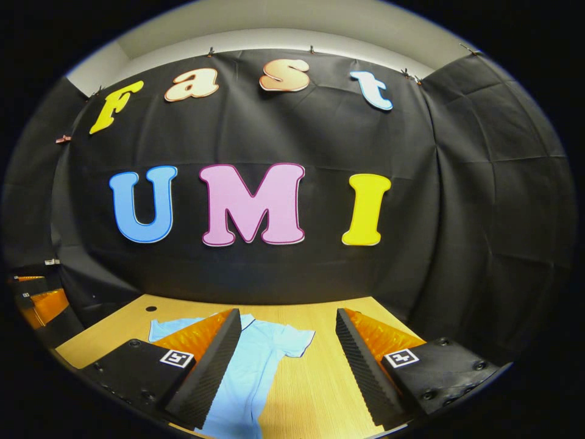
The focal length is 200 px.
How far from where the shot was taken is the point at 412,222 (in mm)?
703

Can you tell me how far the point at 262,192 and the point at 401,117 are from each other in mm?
753

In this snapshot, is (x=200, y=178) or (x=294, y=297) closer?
(x=200, y=178)

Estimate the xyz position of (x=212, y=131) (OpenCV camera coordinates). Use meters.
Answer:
(-0.291, -0.370, 0.610)

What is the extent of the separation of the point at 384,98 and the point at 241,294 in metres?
1.203

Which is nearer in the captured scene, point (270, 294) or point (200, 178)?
point (200, 178)

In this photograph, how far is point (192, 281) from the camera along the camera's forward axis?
684 mm

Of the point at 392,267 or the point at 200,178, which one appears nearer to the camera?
the point at 200,178

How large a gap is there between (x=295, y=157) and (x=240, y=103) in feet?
1.121

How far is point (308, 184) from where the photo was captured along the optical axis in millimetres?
666

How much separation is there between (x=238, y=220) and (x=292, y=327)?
0.455 m

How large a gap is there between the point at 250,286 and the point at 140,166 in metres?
0.692

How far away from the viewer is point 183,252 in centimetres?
63.4

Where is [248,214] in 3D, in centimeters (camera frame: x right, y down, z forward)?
(-14.8, -1.8, 64.3)

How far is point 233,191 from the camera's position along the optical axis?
24.60 inches

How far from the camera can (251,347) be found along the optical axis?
1.480ft

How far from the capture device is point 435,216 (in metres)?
0.682

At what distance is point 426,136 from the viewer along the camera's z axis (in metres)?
0.686

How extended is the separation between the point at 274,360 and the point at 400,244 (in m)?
0.673

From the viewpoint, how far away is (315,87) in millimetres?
659

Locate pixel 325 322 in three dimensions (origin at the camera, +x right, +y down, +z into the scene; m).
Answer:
(0.118, 0.406, 0.587)
